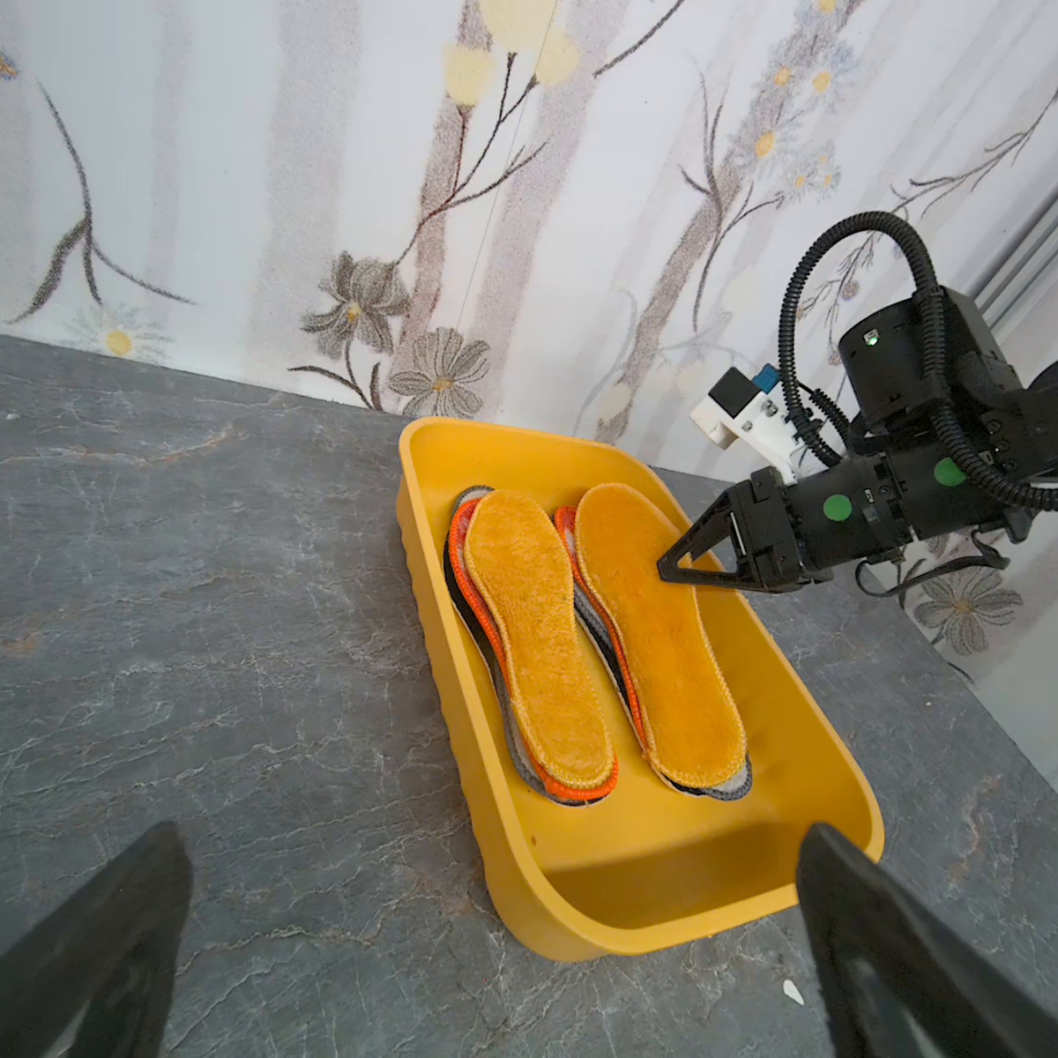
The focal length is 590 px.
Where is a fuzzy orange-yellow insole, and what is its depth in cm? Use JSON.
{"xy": [622, 534], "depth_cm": 46.6}
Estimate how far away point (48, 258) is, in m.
0.457
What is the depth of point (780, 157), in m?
0.560
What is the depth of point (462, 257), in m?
0.541
